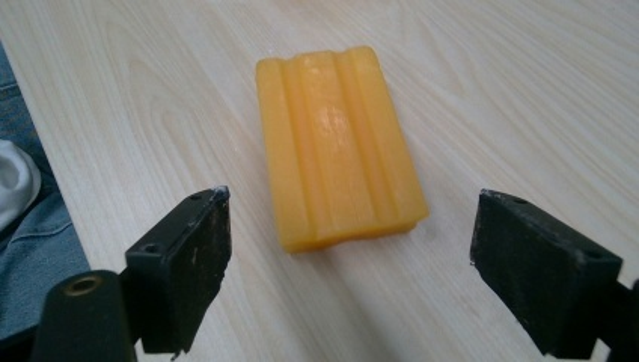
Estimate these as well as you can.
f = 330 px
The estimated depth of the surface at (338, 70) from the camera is 18 cm.
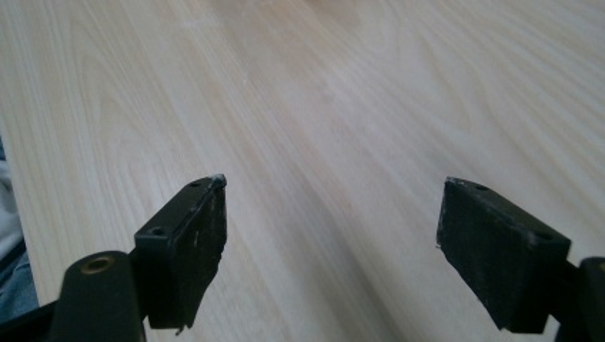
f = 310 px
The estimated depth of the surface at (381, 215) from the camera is 15 cm.
